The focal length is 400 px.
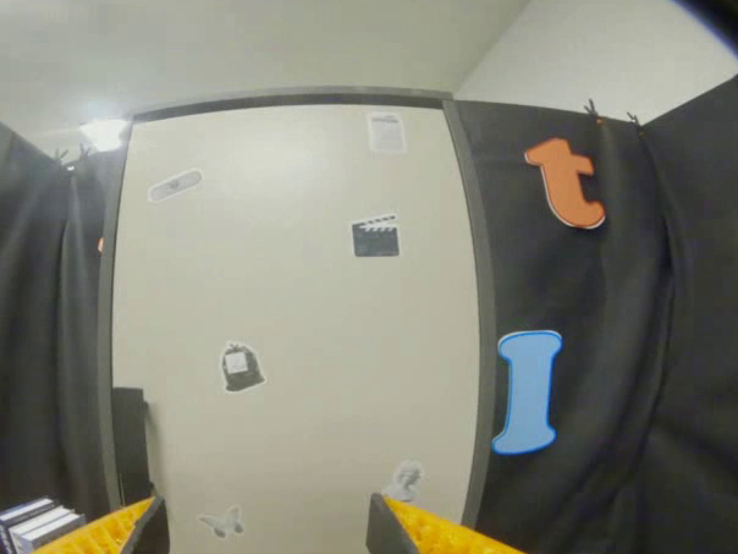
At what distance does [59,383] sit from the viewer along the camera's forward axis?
86.6 centimetres

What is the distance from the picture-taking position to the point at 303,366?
34.5 cm

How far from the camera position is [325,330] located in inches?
13.96

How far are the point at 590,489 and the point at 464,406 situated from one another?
0.862 metres

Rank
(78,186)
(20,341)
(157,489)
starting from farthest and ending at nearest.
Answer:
(78,186)
(20,341)
(157,489)

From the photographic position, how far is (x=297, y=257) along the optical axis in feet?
1.204

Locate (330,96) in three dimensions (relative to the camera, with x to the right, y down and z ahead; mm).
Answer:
(-30, -239, 417)

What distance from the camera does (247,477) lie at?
0.316 metres

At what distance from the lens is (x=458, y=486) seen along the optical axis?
1.106 ft

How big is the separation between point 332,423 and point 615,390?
0.868 meters

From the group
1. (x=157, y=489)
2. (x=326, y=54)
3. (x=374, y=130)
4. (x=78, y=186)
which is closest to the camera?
(x=157, y=489)

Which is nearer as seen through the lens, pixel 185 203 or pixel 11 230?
pixel 185 203

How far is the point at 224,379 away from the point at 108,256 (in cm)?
19.3

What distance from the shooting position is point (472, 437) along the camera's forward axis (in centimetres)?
34.9

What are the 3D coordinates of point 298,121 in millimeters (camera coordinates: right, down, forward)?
(-65, -196, 402)

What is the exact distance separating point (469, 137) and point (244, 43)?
114.6cm

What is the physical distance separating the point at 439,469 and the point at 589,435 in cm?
75.2

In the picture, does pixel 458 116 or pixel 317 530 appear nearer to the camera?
pixel 317 530

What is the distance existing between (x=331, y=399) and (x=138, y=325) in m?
0.203

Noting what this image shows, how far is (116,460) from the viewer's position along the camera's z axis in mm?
270

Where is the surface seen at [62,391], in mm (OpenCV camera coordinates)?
(-873, 355, 860)

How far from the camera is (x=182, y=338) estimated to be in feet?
1.108

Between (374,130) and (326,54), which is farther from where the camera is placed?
(326,54)
